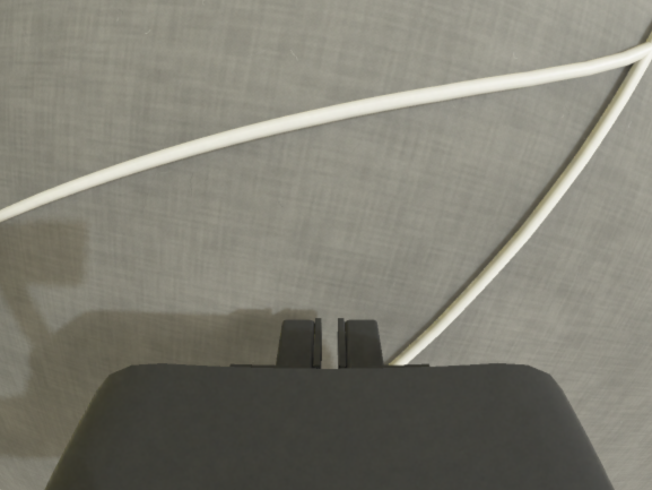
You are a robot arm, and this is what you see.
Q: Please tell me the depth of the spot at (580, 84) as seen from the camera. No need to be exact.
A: 120 millimetres
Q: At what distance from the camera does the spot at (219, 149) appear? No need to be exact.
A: 136 millimetres
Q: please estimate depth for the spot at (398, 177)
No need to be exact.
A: 138 millimetres
